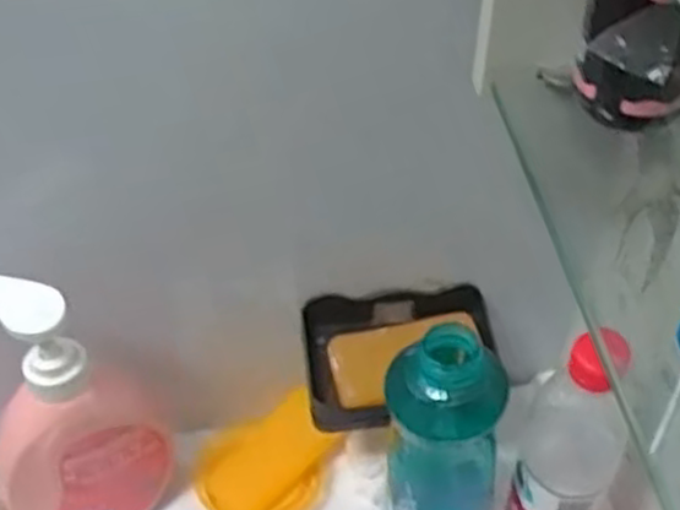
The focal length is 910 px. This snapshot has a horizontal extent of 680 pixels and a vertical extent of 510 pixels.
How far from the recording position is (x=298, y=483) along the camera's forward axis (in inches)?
26.49

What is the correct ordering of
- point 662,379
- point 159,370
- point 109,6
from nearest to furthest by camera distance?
point 109,6 → point 662,379 → point 159,370

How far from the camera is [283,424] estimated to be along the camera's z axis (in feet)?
2.264

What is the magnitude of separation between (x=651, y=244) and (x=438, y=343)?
16.6 centimetres

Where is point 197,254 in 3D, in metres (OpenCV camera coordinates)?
(-0.103, 0.000, 0.702)

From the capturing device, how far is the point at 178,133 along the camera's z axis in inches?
23.76

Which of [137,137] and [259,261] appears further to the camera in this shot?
[259,261]

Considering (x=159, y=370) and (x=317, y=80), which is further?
(x=159, y=370)

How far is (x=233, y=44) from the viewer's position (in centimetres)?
54.4

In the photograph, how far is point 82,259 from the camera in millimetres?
668

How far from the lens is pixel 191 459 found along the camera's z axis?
0.701 meters

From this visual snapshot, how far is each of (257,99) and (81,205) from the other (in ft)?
0.456

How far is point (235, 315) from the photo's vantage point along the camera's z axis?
0.754 m

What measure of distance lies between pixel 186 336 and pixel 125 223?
5.04 inches

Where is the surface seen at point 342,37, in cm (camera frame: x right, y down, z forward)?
(0.4, -13.5, 57.5)

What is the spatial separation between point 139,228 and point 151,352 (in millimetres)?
90

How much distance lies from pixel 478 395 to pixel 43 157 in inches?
12.12

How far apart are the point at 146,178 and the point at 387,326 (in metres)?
0.192

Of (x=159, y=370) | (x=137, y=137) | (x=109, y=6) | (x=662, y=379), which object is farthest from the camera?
(x=159, y=370)

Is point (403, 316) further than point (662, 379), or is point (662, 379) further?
point (403, 316)

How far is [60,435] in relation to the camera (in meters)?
0.566

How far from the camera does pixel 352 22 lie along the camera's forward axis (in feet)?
1.857

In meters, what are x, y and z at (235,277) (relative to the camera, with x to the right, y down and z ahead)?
(-0.079, 0.019, 0.732)
